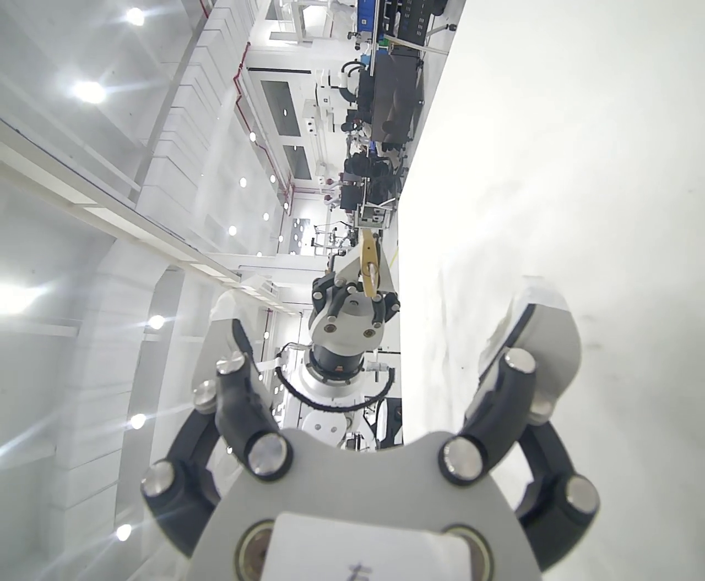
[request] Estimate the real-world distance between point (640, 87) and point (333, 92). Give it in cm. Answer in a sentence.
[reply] The distance of point (640, 87) from point (333, 92) is about 390cm.
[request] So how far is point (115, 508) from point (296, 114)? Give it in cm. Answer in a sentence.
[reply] The direct distance between point (115, 508) and point (296, 114) works out to 692cm.
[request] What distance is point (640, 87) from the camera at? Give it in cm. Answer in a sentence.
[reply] The z-distance from the camera to point (640, 87) is 10cm.
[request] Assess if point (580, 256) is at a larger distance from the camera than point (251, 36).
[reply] no
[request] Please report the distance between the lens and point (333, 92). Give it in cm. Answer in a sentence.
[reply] The distance from the camera to point (333, 92) is 327cm.
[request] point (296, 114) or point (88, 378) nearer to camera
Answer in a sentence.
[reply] Measured from the camera, the closer of point (296, 114) and point (88, 378) is point (88, 378).
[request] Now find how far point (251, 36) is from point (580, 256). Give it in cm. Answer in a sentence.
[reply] The vector from point (580, 256) to point (251, 36) has a length of 621cm.
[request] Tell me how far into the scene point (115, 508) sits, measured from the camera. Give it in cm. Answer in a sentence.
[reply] The z-distance from the camera to point (115, 508) is 279cm.
